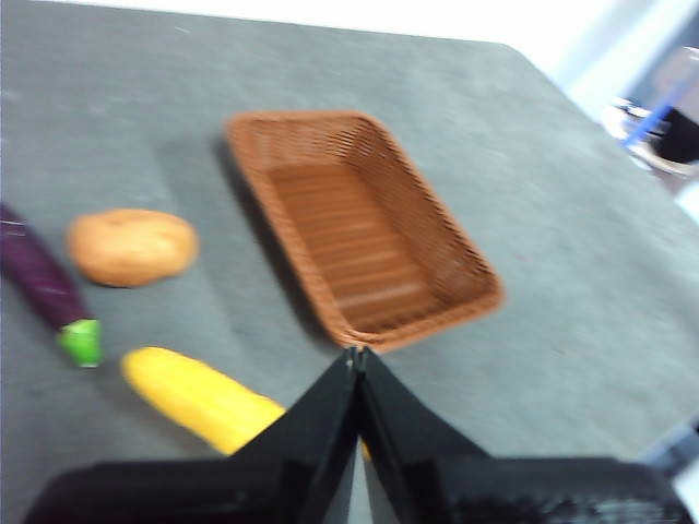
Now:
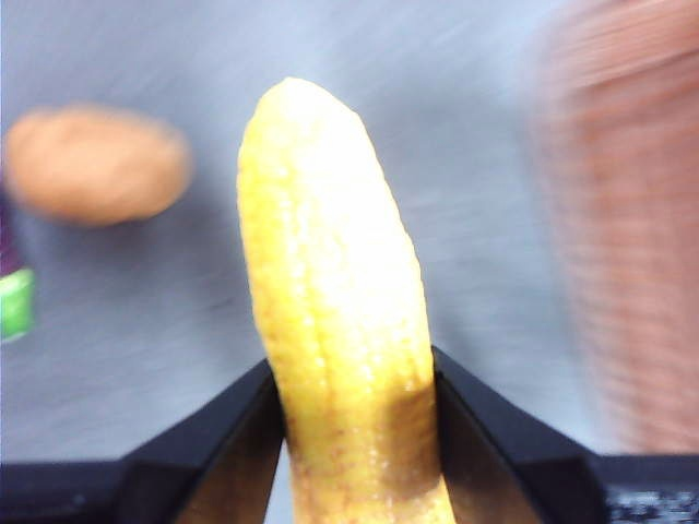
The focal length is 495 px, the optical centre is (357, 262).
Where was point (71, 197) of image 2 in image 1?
[117, 265]
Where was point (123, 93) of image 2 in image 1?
[137, 203]
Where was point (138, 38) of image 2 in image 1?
[141, 167]
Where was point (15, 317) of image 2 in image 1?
[89, 352]
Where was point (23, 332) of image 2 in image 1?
[95, 364]
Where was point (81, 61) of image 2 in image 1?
[103, 187]
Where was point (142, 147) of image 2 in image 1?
[162, 225]
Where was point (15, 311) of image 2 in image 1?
[89, 348]
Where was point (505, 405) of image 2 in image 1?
on the gripper
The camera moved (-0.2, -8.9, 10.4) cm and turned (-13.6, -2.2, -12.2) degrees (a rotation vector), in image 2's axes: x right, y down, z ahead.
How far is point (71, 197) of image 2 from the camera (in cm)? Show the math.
Match in image 1: (117, 265)
Lens distortion: small
With the camera's turn undone = (117, 265) rotated by (13.6, 2.2, 12.2) degrees = (149, 97)
Disparity in y = 97 - 197 = -100 px
Pixels from centre = 97 - 262 = -165 px
Depth = (focal length × move down - pixels from centre × move ahead) / disparity = (495 × (-8.9) - (-165) × 10.4) / (-100) = (-4405.5 - (-1716)) / (-100) = -2689.5 / (-100) = 26.9 cm
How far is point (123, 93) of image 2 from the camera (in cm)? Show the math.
Match in image 1: (137, 203)
Lens distortion: small
With the camera's turn undone = (137, 203) rotated by (13.6, 2.2, 12.2) degrees = (176, 34)
Disparity in y = 34 - 93 = -59 px
Pixels from centre = 34 - 262 = -228 px
Depth = (focal length × move down - pixels from centre × move ahead) / disparity = (495 × (-8.9) - (-228) × 10.4) / (-59) = (-4405.5 - (-2371.2)) / (-59) = -2034.3 / (-59) = 34.5 cm
